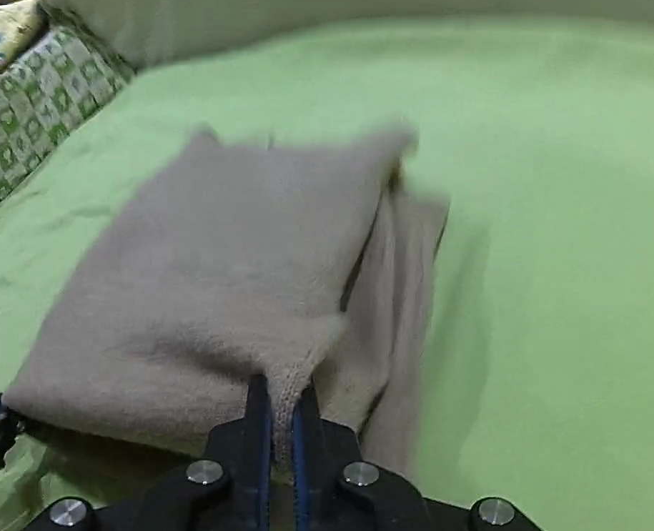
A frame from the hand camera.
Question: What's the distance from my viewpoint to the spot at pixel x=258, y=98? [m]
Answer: 0.447 meters

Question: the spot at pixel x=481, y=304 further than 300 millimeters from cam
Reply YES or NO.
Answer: NO

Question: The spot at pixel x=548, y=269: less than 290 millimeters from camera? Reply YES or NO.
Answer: YES

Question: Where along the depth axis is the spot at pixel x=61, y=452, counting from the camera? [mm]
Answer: 202 millimeters

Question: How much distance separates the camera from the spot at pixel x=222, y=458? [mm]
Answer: 85 millimeters

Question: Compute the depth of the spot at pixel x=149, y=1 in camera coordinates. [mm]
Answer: 522 millimeters

